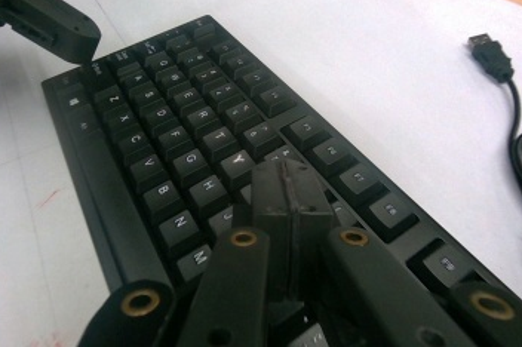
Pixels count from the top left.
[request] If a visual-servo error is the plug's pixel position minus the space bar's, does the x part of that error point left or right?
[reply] Right
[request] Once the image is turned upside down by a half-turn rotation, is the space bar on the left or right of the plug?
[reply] Right
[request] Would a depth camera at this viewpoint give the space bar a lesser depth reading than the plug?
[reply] Yes
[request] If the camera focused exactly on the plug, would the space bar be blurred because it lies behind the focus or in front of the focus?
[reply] In front of the focus
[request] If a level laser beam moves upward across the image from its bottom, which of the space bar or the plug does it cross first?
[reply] The space bar
